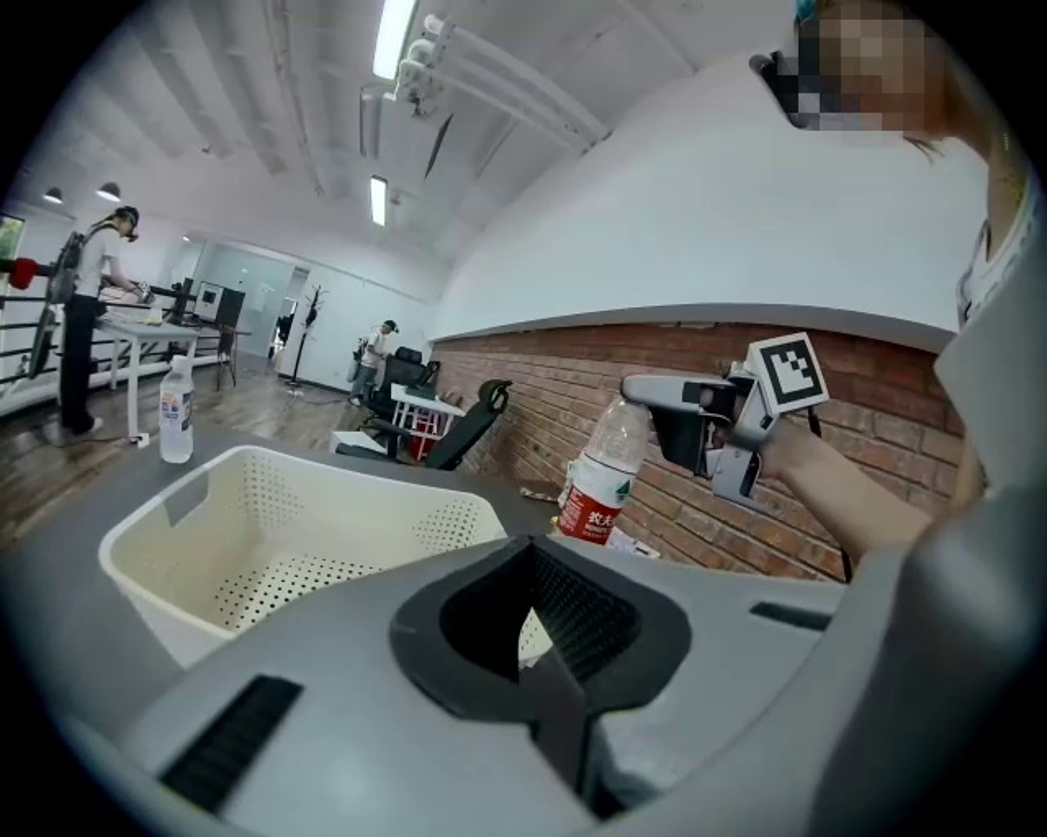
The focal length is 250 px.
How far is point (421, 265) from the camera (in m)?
4.088
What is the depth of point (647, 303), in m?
0.651
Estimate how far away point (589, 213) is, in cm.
99.4
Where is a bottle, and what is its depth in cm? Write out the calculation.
Position in the image: (601, 474)
Endpoints: (578, 459), (632, 483)
Size in pixels = √((632 − 578)² + (483 − 459)²) = 59 px
Actual size ≈ 6.0 cm
Depth = focal length × actual size / size in pixels = 250 × 6.0 / 59 = 25.4 cm
